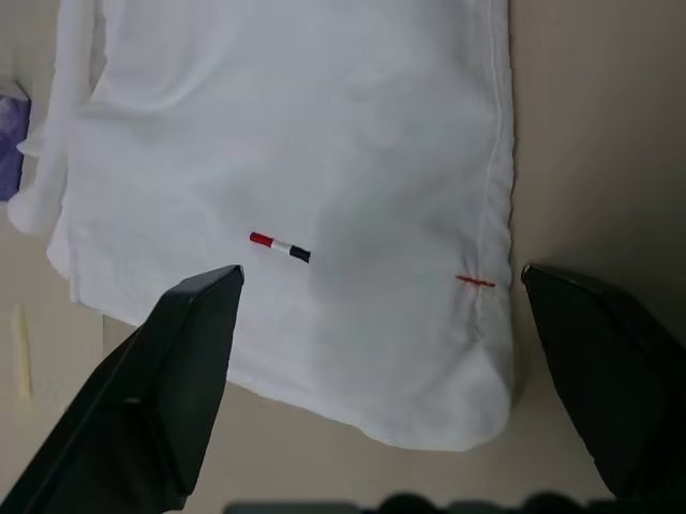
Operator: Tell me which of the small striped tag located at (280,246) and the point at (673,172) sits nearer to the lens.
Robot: the point at (673,172)
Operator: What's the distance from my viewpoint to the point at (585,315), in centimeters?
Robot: 7.5 cm
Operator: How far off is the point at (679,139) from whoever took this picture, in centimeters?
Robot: 7.8 cm
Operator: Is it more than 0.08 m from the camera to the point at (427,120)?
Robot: yes
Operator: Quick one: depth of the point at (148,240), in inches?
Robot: 7.7 in
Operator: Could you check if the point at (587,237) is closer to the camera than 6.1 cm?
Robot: no
